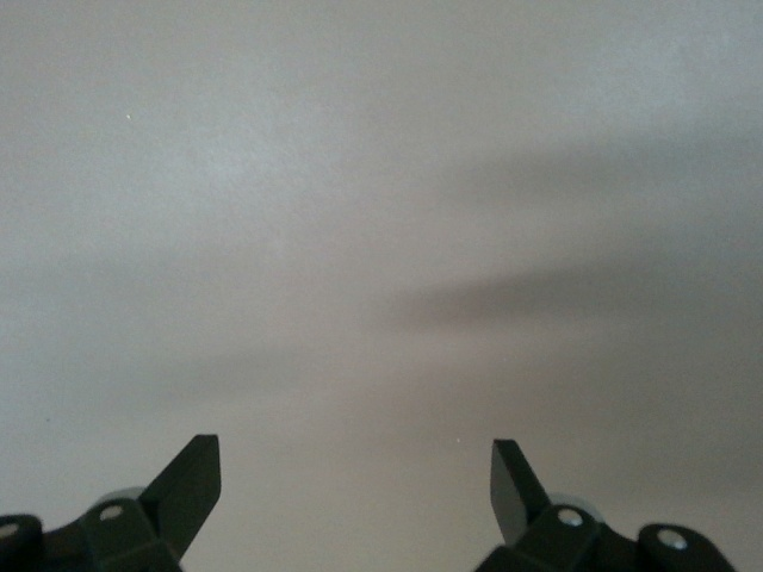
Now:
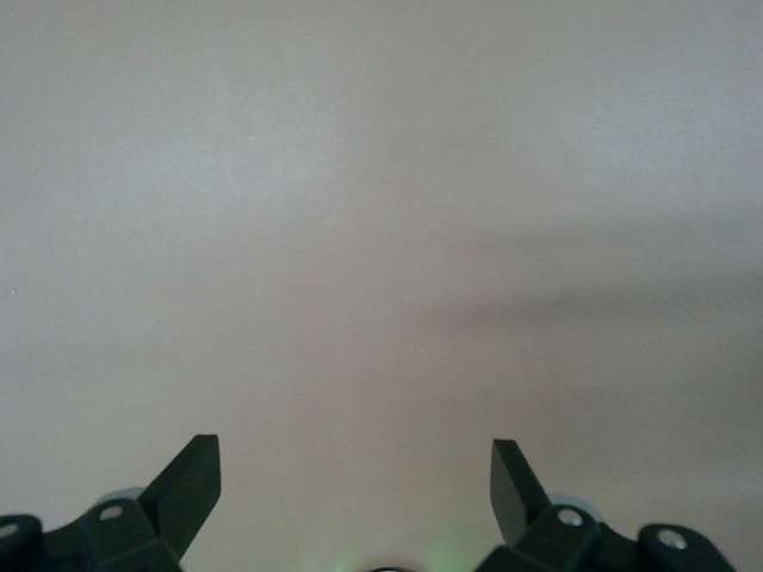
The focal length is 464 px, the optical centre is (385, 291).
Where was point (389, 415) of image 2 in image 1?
[414, 535]
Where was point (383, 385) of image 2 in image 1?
[400, 492]
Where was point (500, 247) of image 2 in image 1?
[584, 255]
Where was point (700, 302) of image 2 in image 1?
out of view
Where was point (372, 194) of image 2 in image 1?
[345, 185]
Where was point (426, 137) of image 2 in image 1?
[431, 68]
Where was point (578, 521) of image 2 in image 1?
on the gripper
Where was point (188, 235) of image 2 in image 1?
[59, 284]
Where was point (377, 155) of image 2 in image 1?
[345, 113]
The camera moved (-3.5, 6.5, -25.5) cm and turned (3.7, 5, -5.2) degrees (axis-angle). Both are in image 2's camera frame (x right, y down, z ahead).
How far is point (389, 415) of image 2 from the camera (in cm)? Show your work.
Same point in image 1: (414, 535)
Lens distortion: small
With the camera's turn undone = (414, 535) rotated by (-3.7, -5, 5.2) degrees = (349, 575)
Shift in y = 575 - 415 = 160 px
Pixels from centre = 575 - 291 = 284 px
Depth = (focal length * move down - pixels from centre * move ahead) / shift = (464 * 6.5 - 284 * (-25.5)) / 160 = (3016 - (-7242)) / 160 = 10258 / 160 = 64.1 cm
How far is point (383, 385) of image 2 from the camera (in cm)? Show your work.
Same point in image 1: (400, 492)
Lens distortion: small
With the camera's turn undone = (400, 492) rotated by (-3.7, -5, 5.2) degrees = (339, 528)
Shift in y = 528 - 385 = 143 px
Pixels from centre = 528 - 291 = 237 px
Depth = (focal length * move down - pixels from centre * move ahead) / shift = (464 * 6.5 - 237 * (-25.5)) / 143 = (3016 - (-6043.5)) / 143 = 9059.5 / 143 = 63.4 cm
